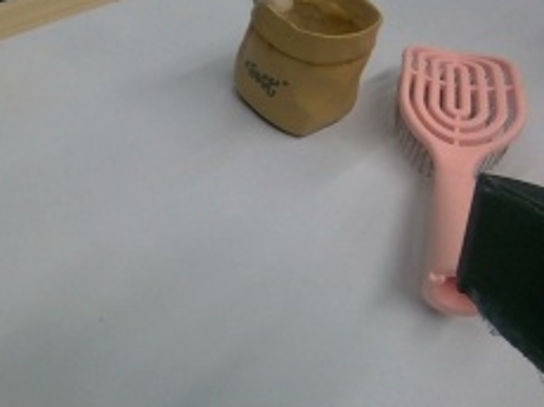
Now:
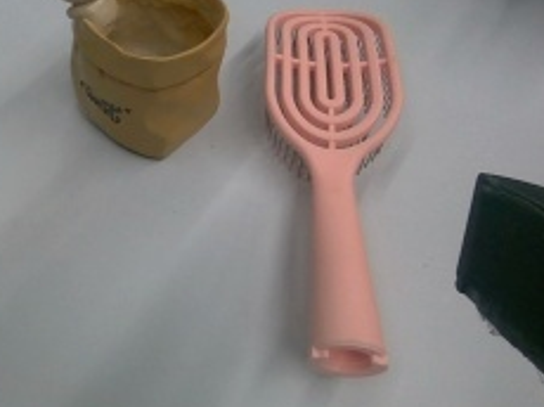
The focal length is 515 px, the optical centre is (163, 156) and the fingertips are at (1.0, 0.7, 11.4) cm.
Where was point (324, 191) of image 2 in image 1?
[446, 174]
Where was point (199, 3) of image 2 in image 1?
[356, 14]
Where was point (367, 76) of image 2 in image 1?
[494, 98]
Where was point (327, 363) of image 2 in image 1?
[441, 294]
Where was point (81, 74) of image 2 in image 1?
[248, 54]
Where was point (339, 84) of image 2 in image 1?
[466, 100]
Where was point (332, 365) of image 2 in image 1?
[445, 298]
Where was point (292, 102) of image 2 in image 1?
[423, 106]
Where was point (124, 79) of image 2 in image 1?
[290, 52]
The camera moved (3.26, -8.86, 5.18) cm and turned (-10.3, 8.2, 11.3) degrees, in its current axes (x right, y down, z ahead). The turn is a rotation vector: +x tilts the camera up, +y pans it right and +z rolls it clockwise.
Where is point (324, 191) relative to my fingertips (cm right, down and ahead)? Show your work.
Same point in image 1: (446, 174)
Lens distortion: small
With the camera's turn undone = (446, 174) rotated by (10.3, -8.2, -11.3) degrees = (350, 37)
Shift in y = 37 − 191 = -154 px
Pixels from centre = 37 − 156 = -119 px
Depth = (focal length × move down − pixels from centre × move ahead) ÷ shift = (515 × (-8.86) − (-119) × 5.18) ÷ (-154) = (-4562.9 − (-616.42)) ÷ (-154) = -3946.48 ÷ (-154) = 25.6 cm
Right of the camera = (x − centre x) × depth ÷ focal length = (324 − 163) × 25.6 ÷ 515 = 8.0 cm
Down from the camera = (y − centre y) × depth ÷ focal length = (191 − 156) × 25.6 ÷ 515 = 1.7 cm
Offset = (right, down, depth) − fingertips = (8.0, 1.7, 25.6) − (1.0, 0.7, 11.4) = (7.0, 1.0, 14.2) cm
Would closing now pinch that exact spot? no
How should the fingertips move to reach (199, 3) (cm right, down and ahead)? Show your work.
Same point in image 1: (356, 14)
Lens distortion: small
With the camera's turn undone = (356, 14) rotated by (10.3, -8.2, -11.3) degrees = (246, -114)
Shift in y = -114 − 3 = -117 px
Pixels from centre = -114 − 156 = -270 px
Depth = (focal length × move down − pixels from centre × move ahead) ÷ shift = (515 × (-8.86) − (-270) × 5.18) ÷ (-117) = (-4562.9 − (-1398.6)) ÷ (-117) = -3164.3 ÷ (-117) = 27.0 cm
Right of the camera = (x − centre x) × depth ÷ focal length = (199 − 163) × 27.0 ÷ 515 = 1.9 cm
Down from the camera = (y − centre y) × depth ÷ focal length = (3 − 156) × 27.0 ÷ 515 = -8.0 cm
Offset = (right, down, depth) − fingertips = (1.9, -8.0, 27.0) − (1.0, 0.7, 11.4) = (0.9, -8.7, 15.6) cm
Would closing now pinch that exact spot? no
